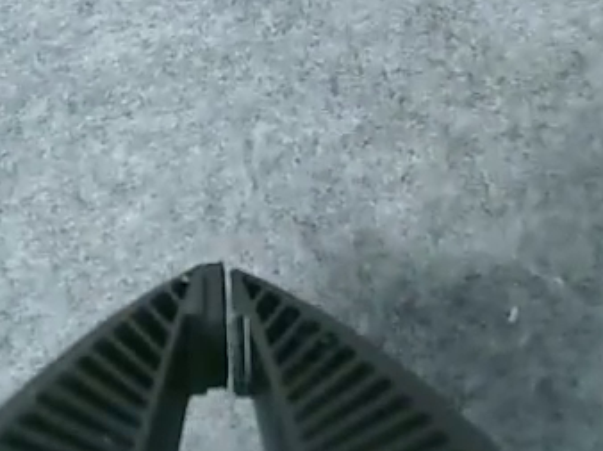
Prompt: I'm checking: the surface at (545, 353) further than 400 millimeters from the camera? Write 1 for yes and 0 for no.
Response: 0

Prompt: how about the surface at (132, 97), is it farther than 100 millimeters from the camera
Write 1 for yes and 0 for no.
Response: 1

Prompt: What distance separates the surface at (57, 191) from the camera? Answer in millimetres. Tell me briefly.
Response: Roughly 176 millimeters from the viewpoint.

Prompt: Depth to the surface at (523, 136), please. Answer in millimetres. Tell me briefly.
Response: Maybe 162 millimeters.

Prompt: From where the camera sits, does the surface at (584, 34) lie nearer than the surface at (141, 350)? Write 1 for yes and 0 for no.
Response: 0

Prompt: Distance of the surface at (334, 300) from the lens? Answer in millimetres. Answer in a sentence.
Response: It's about 160 millimeters away.

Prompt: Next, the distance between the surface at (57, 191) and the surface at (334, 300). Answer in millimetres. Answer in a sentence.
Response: My estimate is 65 millimeters.

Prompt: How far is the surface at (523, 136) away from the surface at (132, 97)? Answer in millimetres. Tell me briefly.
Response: Close to 85 millimeters.

